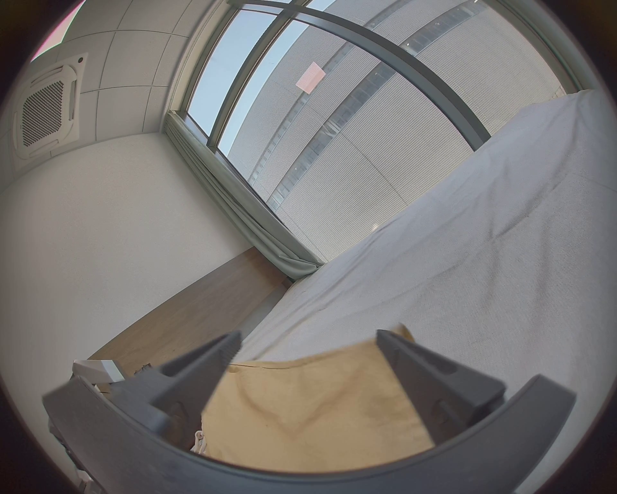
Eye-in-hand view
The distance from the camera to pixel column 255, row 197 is 1.22 m.
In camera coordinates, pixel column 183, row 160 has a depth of 1.43 m.
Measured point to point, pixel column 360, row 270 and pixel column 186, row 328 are 0.98 m apart.
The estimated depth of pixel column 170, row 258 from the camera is 0.95 m.
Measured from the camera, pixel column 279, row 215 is 1.31 m away.
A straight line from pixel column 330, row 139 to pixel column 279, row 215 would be 0.68 m long.
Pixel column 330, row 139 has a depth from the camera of 0.93 m.
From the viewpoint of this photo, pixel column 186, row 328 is 0.77 m away.
